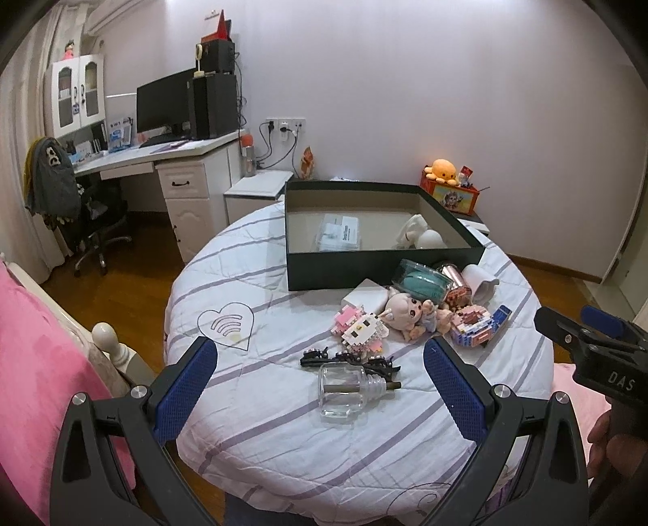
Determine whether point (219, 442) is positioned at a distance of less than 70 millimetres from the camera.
Nope
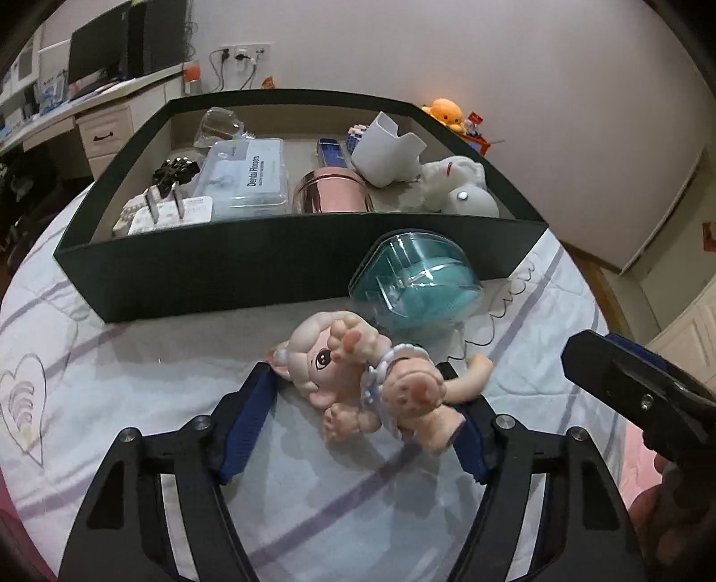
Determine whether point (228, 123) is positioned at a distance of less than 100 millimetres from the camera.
Nope
